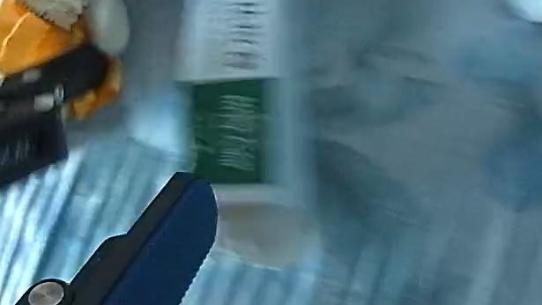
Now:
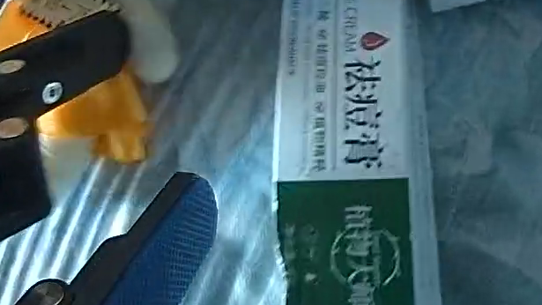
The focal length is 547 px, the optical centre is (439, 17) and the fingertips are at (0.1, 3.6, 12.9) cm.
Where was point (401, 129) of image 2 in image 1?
[273, 45]
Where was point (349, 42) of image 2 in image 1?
out of view
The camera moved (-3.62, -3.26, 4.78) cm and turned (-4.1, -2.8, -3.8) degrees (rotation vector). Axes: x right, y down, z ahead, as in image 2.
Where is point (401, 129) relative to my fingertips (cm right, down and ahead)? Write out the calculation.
In image 1: (273, 45)
Lens distortion: small
With the camera's turn undone = (273, 45) rotated by (4.1, 2.8, 3.8) degrees = (302, -4)
Shift in y = -4 - 129 = -133 px
Pixels from centre = -4 - 17 = -21 px
Depth = (focal length · move down - pixels from centre · move ahead) / shift = (547 · (-3.26) - (-21) · 4.78) / (-133) = (-1783.22 - (-100.38)) / (-133) = -1682.84 / (-133) = 12.7 cm
Right of the camera = (x - centre x) · depth / focal length = (401 - 439) · 12.7 / 547 = -0.9 cm
Down from the camera = (y - centre y) · depth / focal length = (129 - 17) · 12.7 / 547 = 2.6 cm
Offset = (right, down, depth) - fingertips = (-0.9, 2.6, 12.7) - (0.1, 3.6, 12.9) = (-1.0, -1.0, -0.2) cm
Is that point where the fingertips would close? maybe
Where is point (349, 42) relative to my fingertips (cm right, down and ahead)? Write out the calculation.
In image 1: out of view, so can't triangulate
Depth ≈ 13.3 cm
Right of the camera = (x - centre x) · depth / focal length = (349 - 439) · 13.3 / 547 = -2.2 cm
Down from the camera = (y - centre y) · depth / focal length = (42 - 17) · 13.3 / 547 = 0.6 cm
Offset = (right, down, depth) - fingertips = (-2.2, 0.6, 13.3) - (0.1, 3.6, 12.9) = (-2.3, -3.0, 0.4) cm
Is that point where the fingertips would close? no
